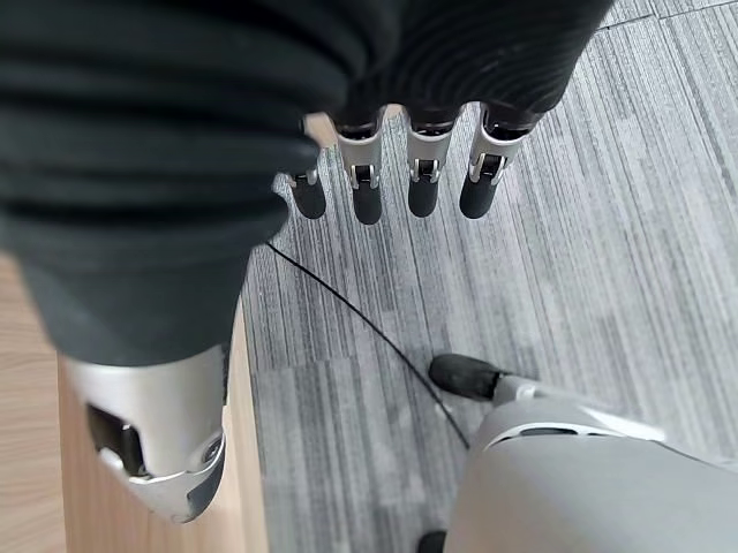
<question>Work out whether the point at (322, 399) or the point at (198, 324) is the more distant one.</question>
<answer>The point at (322, 399)</answer>
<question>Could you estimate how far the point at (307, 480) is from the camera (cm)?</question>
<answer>61.1 centimeters</answer>
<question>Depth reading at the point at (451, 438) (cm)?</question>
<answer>58.2 centimeters</answer>
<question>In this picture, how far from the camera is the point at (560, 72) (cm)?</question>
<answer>8.1 centimeters</answer>
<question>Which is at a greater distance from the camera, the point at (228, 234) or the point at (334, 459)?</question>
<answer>The point at (334, 459)</answer>
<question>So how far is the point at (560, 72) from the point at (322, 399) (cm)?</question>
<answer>60.0 centimeters</answer>
